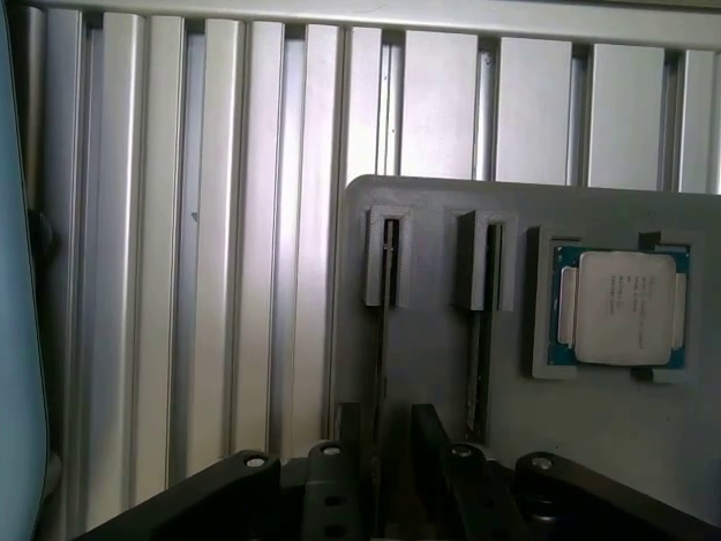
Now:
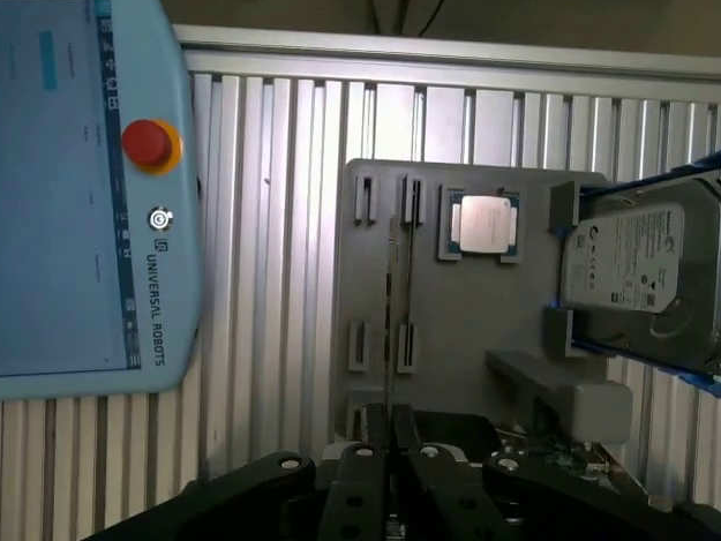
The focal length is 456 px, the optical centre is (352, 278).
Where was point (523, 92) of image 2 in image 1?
[682, 50]
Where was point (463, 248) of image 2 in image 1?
[581, 357]
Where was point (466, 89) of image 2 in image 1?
[575, 43]
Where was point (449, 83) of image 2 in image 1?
[543, 32]
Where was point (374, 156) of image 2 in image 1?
[400, 169]
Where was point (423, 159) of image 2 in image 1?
[494, 175]
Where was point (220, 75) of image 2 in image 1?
[101, 12]
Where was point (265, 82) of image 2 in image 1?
[190, 27]
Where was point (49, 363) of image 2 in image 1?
out of view
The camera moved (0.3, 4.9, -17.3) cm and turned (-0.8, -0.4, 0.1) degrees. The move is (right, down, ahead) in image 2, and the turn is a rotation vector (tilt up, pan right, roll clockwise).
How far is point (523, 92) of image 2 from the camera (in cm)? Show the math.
Same point in image 1: (682, 50)
Lens distortion: small
Without the rotation = (682, 50) rotated by (0.8, 0.4, -0.1) degrees = (689, 40)
Parallax in x = 689 - 523 = 166 px
Pixels from centre = 689 - 352 = 337 px
Depth = (focal length * move right - pixels from centre * move ahead) / parallax = (456 * 0.3 - 337 * (-17.3)) / 166 = (136.8 - (-5830.1)) / 166 = 5966.9 / 166 = 35.9 cm
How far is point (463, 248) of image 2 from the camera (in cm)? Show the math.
Same point in image 1: (581, 357)
Lens distortion: small
Without the rotation = (581, 357) rotated by (0.8, 0.4, -0.1) degrees = (585, 350)
Parallax in x = 585 - 463 = 122 px
Pixels from centre = 585 - 352 = 233 px
Depth = (focal length * move right - pixels from centre * move ahead) / parallax = (456 * 0.3 - 233 * (-17.3)) / 122 = (136.8 - (-4030.9)) / 122 = 4167.7 / 122 = 34.2 cm
